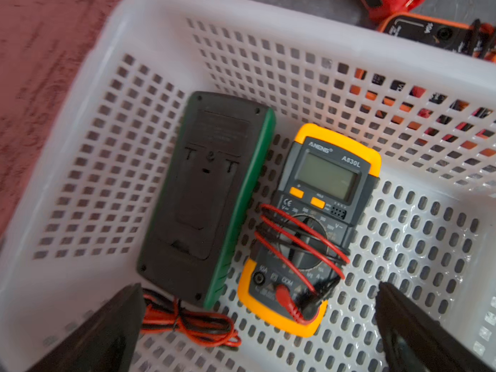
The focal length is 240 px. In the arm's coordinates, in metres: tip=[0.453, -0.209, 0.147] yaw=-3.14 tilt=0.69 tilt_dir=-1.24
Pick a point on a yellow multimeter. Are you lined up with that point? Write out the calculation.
Yellow multimeter: at (330, 175)
Where the gripper would land, going straight down: (286, 257)
Gap right in the image ≈ 0.032 m
Gap up in the image ≈ 0.055 m
Image right, in the arm's axes = (cos(yaw), sin(yaw)) = (cos(-3.14), sin(-3.14)) = (-1.000, -0.002)
Image up, in the arm's axes = (-sin(yaw), cos(yaw)) = (0.002, -1.000)
Move = gap right * image right + gap up * image up = 0.032 * (-1.000, -0.002) + 0.055 * (0.002, -1.000) = (-0.032, -0.055) m
Goal = tip + move = (0.453, -0.209) + (-0.032, -0.055) = (0.421, -0.264) m
Length of the move = sqrt((-0.032)^2 + (-0.055)^2) = 0.064 m
Lined up (within 0.02 m)? 0.064 >= 0.02, so no
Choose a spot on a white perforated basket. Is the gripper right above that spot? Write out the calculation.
White perforated basket: at (480, 229)
Where the gripper would land, going straight down: (286, 257)
Gap right in the image ≈ 0.142 m
Gap up in the image ≈ 0.016 m
Image right, in the arm's axes = (cos(yaw), sin(yaw)) = (cos(-3.14), sin(-3.14)) = (-1.000, -0.002)
Image up, in the arm's axes = (-sin(yaw), cos(yaw)) = (0.002, -1.000)
Move = gap right * image right + gap up * image up = 0.142 * (-1.000, -0.002) + 0.016 * (0.002, -1.000) = (-0.142, -0.016) m
Goal = tip + move = (0.453, -0.209) + (-0.142, -0.016) = (0.311, -0.225) m
Length of the move = sqrt((-0.142)^2 + (-0.016)^2) = 0.143 m
Lined up (within 0.02 m)? 0.143 >= 0.02, so no
